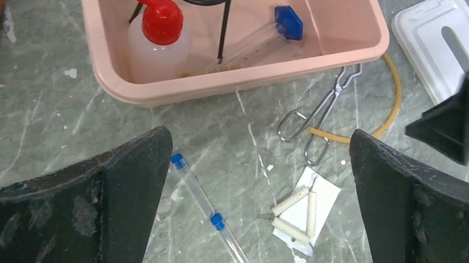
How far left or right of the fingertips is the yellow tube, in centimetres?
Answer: right by 9.8 centimetres
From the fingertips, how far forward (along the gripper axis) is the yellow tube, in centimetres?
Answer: 15.6 centimetres
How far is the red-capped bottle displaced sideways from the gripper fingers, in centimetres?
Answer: left by 9.2 centimetres
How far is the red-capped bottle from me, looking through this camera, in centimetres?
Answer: 26.7 centimetres
